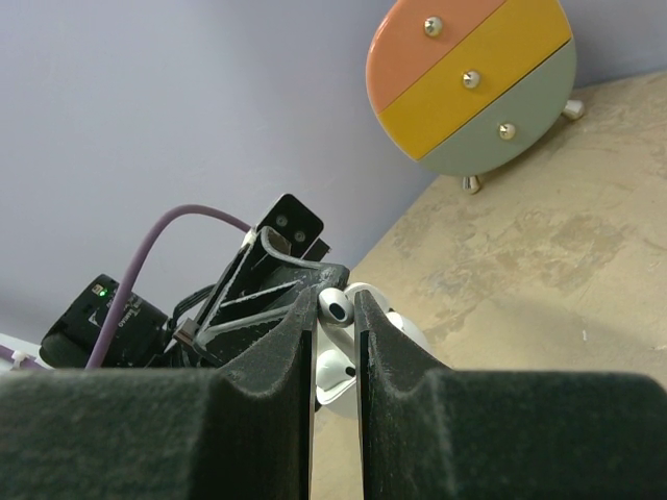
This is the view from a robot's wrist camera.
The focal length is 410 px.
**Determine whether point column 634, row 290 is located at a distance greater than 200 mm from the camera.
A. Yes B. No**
A. Yes

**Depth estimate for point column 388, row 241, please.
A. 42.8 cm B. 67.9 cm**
B. 67.9 cm

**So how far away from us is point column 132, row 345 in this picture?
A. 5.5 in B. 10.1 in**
B. 10.1 in

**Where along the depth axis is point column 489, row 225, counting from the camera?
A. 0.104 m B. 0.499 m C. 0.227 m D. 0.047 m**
B. 0.499 m

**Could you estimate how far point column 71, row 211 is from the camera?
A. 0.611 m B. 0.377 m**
A. 0.611 m

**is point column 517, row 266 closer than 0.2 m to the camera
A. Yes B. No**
B. No

